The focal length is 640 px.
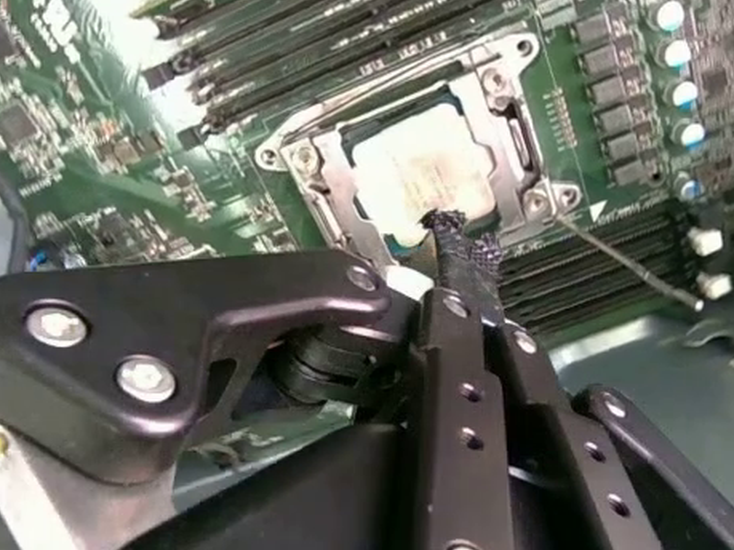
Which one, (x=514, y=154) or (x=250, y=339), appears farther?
(x=514, y=154)

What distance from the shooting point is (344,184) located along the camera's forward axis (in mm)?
224

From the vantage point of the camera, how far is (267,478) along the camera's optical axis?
0.072 meters

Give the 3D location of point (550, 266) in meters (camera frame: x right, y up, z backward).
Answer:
(0.072, 0.003, -0.245)

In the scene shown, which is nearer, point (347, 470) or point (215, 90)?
point (347, 470)

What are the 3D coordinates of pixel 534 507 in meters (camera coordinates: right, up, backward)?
(0.023, -0.032, -0.084)

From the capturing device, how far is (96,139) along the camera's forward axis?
22.7cm

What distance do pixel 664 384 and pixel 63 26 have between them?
23.8cm

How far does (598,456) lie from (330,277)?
51 millimetres

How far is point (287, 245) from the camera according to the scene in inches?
9.57

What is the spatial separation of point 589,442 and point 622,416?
2.3cm

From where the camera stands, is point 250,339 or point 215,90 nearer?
point 250,339

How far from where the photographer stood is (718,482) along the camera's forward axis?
183 millimetres

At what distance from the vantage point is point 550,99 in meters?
0.216

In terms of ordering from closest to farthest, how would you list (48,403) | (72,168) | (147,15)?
(48,403) → (147,15) → (72,168)

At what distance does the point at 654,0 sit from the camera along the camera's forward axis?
20.1 cm

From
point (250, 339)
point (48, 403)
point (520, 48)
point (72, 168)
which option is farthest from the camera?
point (72, 168)

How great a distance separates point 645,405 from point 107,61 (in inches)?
8.58

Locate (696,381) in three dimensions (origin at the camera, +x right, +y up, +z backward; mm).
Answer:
(118, -38, -219)

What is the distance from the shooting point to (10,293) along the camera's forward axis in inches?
2.90

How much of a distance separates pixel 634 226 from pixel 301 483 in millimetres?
200

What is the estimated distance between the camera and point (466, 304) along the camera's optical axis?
12.3cm

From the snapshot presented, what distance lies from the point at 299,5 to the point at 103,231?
0.110 meters
